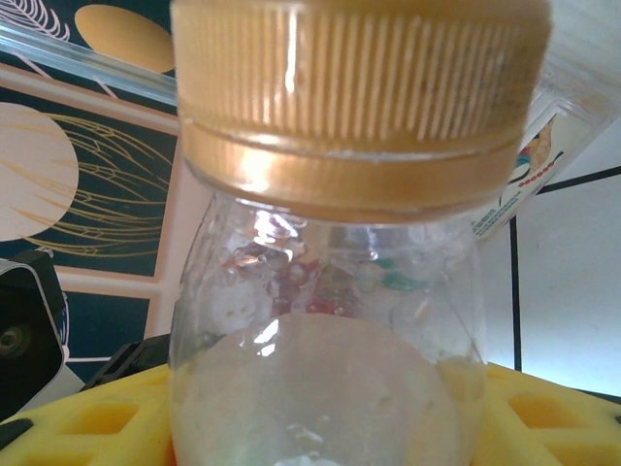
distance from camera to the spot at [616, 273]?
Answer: About 6.5 inches from the camera.
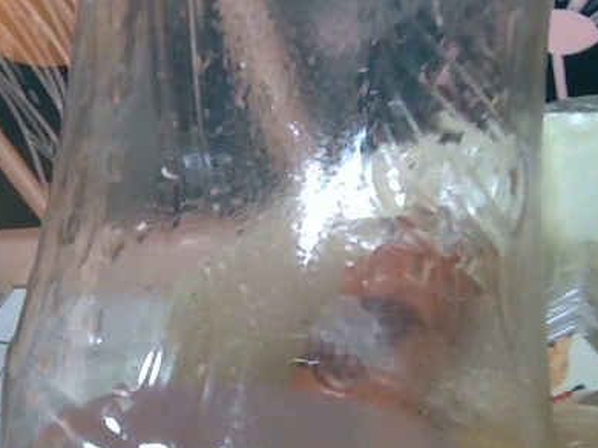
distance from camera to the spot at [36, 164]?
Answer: About 25.9 inches from the camera.
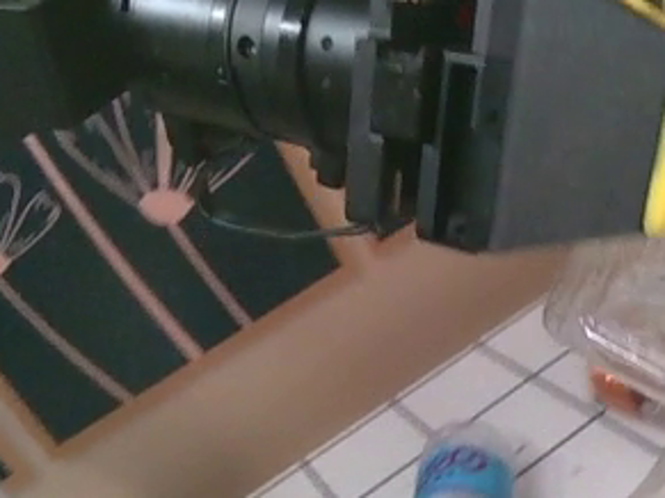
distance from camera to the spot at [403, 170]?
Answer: About 8.1 inches from the camera.
